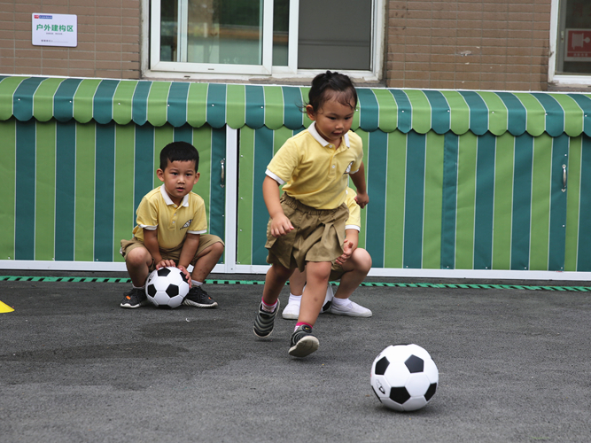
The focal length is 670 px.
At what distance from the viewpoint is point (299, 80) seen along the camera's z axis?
736cm

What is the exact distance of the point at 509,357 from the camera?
341 cm

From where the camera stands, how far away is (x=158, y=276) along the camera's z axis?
15.2ft

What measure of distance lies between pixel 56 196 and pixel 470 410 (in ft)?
15.7

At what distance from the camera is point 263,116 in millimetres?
6267

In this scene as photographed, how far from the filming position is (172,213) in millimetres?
4729

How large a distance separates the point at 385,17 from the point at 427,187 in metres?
2.14

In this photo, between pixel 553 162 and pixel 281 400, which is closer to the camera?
pixel 281 400

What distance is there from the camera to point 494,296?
18.6 feet

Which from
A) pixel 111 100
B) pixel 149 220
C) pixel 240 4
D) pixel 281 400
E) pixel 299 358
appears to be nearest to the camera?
pixel 281 400

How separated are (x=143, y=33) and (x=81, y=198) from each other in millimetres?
2097

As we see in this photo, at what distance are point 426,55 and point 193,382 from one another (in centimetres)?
540

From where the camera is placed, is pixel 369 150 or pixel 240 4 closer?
pixel 369 150

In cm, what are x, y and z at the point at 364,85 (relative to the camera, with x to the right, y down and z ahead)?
(76, -149, 735)

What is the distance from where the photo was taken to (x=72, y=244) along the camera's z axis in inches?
246

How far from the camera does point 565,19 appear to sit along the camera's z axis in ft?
25.4

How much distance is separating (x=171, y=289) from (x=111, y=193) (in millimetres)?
2022

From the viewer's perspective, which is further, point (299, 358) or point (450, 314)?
point (450, 314)

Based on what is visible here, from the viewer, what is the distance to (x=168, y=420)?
2.33 metres

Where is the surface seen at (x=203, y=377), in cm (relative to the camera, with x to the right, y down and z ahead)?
(-40, 68, 289)

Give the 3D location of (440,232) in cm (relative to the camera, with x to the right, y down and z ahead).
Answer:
(140, 11, 646)

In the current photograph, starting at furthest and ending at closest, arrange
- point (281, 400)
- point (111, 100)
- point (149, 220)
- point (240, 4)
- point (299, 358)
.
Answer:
point (240, 4) > point (111, 100) > point (149, 220) > point (299, 358) > point (281, 400)

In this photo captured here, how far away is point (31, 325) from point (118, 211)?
8.09ft
